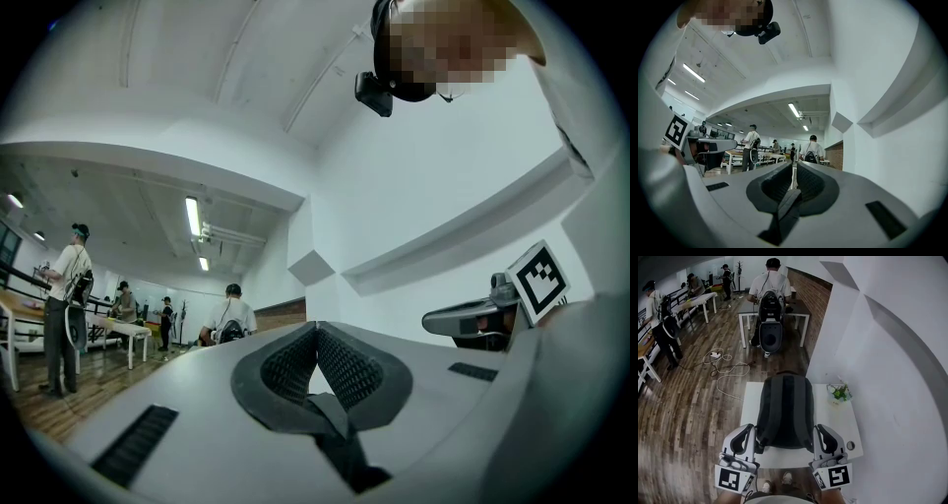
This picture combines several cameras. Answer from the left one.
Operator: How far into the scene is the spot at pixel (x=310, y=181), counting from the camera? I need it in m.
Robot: approx. 1.452 m
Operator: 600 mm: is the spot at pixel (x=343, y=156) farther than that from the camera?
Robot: yes
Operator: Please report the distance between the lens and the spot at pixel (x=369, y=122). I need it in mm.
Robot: approx. 1029 mm
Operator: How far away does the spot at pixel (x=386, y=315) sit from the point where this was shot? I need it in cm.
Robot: approx. 76.0 cm
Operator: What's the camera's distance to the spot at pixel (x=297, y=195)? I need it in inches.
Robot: approx. 49.5 in
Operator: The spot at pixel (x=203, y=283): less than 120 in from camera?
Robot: no
